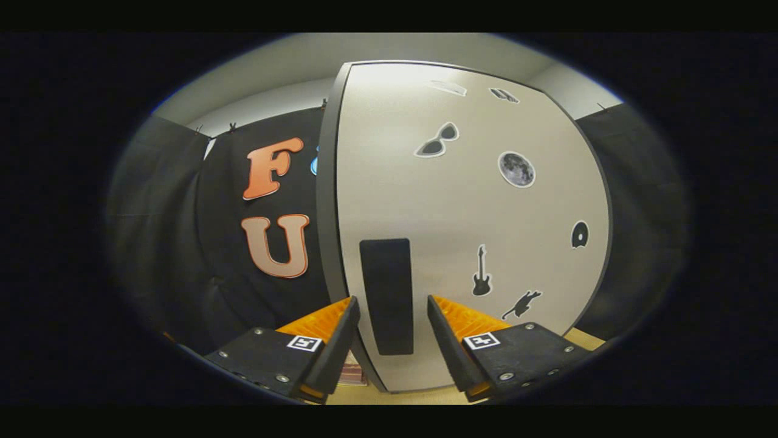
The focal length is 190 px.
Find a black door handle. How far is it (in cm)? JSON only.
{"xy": [386, 295], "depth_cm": 15.5}
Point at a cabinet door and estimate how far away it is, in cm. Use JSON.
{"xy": [462, 219], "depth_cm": 14.9}
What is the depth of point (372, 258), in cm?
15.2
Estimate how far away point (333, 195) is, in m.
0.147
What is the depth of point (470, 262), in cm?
15.2
